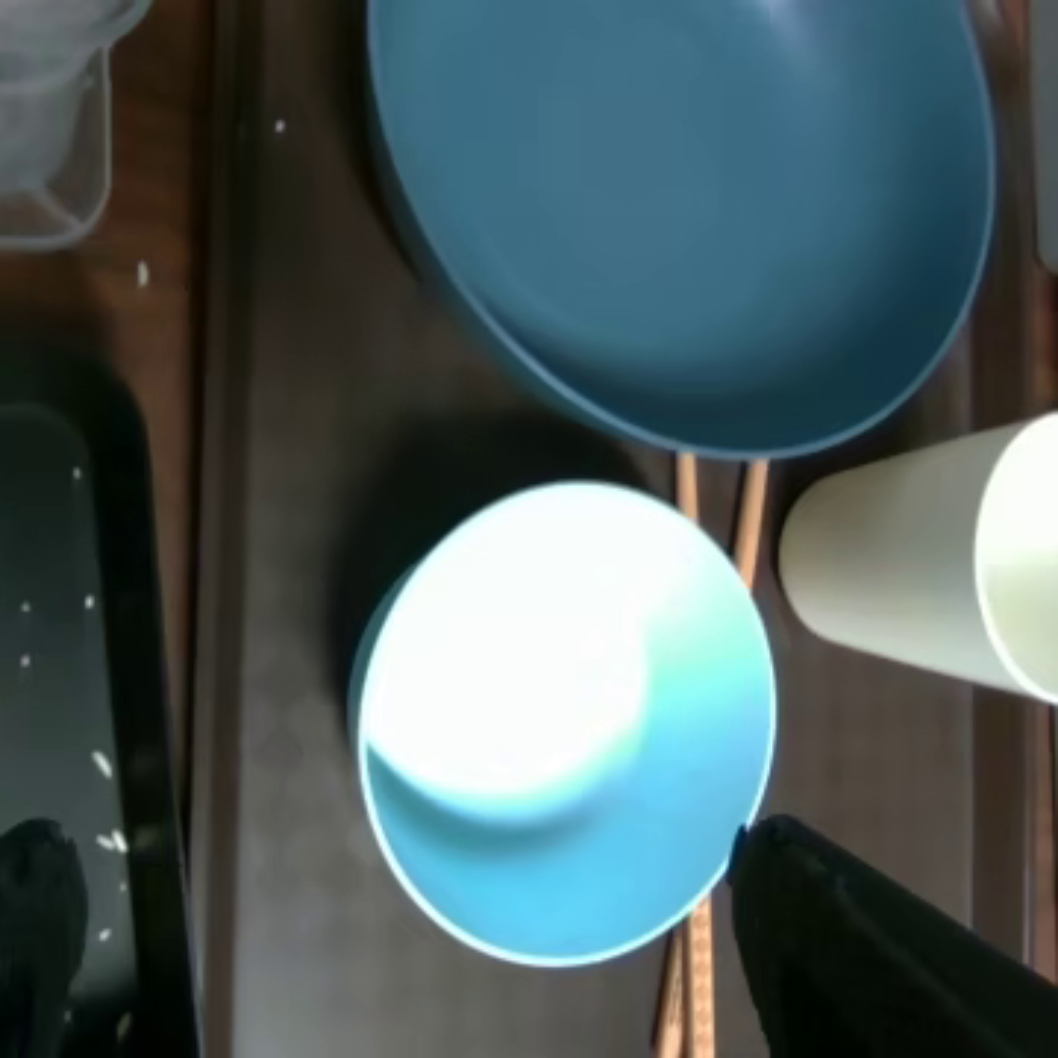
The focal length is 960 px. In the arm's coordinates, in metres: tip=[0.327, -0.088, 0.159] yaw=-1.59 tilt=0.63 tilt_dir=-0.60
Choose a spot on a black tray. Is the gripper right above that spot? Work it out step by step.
Black tray: at (45, 586)
Where the gripper would land: (172, 700)
Gap right in the picture ≈ -0.030 m
Gap up in the picture ≈ 0.027 m
Picture right, in the arm's axes = (cos(yaw), sin(yaw)) = (cos(-1.59), sin(-1.59)) = (-0.019, -1.000)
Picture up, in the arm's axes = (-sin(yaw), cos(yaw)) = (1.000, -0.019)
Move = gap right * picture right + gap up * picture up = -0.030 * (-0.019, -1.000) + 0.027 * (1.000, -0.019) = (0.028, 0.029) m
New position = tip + move = (0.327, -0.088) + (0.028, 0.029) = (0.355, -0.059) m
Distance to move = sqrt(0.028^2 + 0.029^2) = 0.040 m
Lined up (within 0.02 m)? 0.040 >= 0.02, so no
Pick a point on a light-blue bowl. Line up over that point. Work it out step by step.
Light-blue bowl: at (559, 703)
Where the gripper would land: (172, 700)
Gap right in the picture ≈ 0.116 m
Gap up in the picture ≈ -0.006 m
Picture right, in the arm's axes = (cos(yaw), sin(yaw)) = (cos(-1.59), sin(-1.59)) = (-0.019, -1.000)
Picture up, in the arm's axes = (-sin(yaw), cos(yaw)) = (1.000, -0.019)
Move = gap right * picture right + gap up * picture up = 0.116 * (-0.019, -1.000) + (-0.006) * (1.000, -0.019) = (-0.008, -0.116) m
New position = tip + move = (0.327, -0.088) + (-0.008, -0.116) = (0.319, -0.204) m
Distance to move = sqrt((-0.008)^2 + (-0.116)^2) = 0.116 m
Lined up already (within 0.02 m)? 0.116 >= 0.02, so no
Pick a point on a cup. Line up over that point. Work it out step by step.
Cup: at (977, 548)
Where the gripper would land: (172, 700)
Gap right in the picture ≈ 0.186 m
Gap up in the picture ≈ 0.040 m
Picture right, in the arm's axes = (cos(yaw), sin(yaw)) = (cos(-1.59), sin(-1.59)) = (-0.019, -1.000)
Picture up, in the arm's axes = (-sin(yaw), cos(yaw)) = (1.000, -0.019)
Move = gap right * picture right + gap up * picture up = 0.186 * (-0.019, -1.000) + 0.040 * (1.000, -0.019) = (0.036, -0.187) m
New position = tip + move = (0.327, -0.088) + (0.036, -0.187) = (0.363, -0.275) m
Distance to move = sqrt(0.036^2 + (-0.187)^2) = 0.190 m
Lined up already (within 0.02 m)? 0.190 >= 0.02, so no
